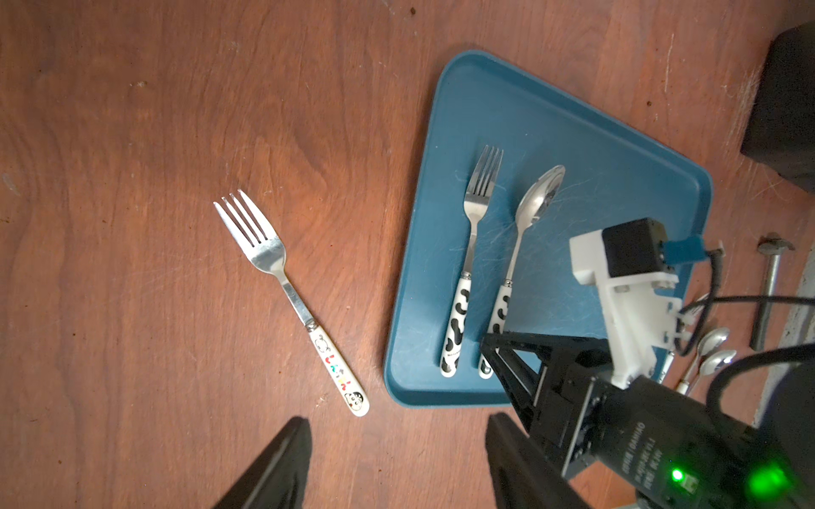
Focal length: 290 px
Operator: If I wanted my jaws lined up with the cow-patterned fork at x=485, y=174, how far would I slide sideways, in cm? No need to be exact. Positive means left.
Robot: -7
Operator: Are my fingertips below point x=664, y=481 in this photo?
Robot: no
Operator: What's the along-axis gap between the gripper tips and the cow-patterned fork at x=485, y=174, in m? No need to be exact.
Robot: 0.17
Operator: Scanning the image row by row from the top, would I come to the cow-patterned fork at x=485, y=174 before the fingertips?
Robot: yes
